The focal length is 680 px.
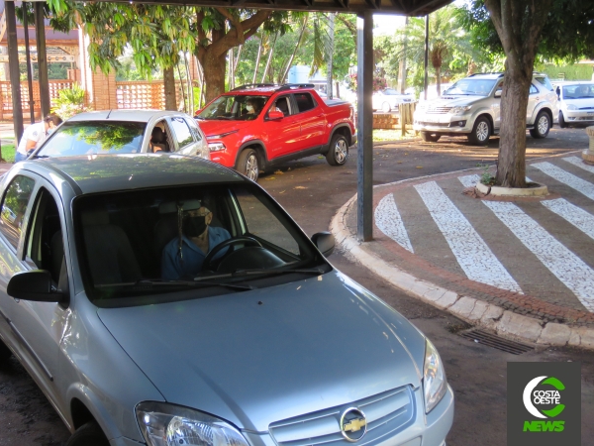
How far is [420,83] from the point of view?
136 feet

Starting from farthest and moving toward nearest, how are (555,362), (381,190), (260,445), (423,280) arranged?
(381,190), (423,280), (555,362), (260,445)

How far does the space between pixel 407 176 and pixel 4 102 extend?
28384 millimetres

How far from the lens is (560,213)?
1031 centimetres

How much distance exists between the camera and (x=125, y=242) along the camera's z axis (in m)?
3.90

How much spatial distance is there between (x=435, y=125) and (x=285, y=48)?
941 inches

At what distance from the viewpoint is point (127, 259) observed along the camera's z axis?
12.6 feet

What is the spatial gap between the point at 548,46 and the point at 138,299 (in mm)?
13762

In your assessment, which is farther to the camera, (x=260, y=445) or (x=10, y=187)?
(x=10, y=187)

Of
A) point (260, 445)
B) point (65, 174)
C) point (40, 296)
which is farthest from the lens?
point (65, 174)

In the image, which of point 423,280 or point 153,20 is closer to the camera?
point 423,280

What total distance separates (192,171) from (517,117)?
8.14 metres

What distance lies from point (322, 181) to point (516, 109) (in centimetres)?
476

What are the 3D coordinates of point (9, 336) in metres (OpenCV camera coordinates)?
(-1.94, 0.76, 4.57)

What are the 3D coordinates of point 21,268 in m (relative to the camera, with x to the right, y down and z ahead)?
(-1.74, 0.28, 4.27)

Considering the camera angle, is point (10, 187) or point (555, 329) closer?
point (10, 187)

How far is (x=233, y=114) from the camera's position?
14.9 m

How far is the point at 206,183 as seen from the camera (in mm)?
4312

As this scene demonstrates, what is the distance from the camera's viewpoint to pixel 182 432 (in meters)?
2.76

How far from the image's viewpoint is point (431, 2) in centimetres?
921

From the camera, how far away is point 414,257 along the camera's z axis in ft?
27.0

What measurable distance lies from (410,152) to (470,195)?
7340 mm

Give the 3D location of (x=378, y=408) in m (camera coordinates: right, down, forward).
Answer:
(0.36, 0.82, 3.02)
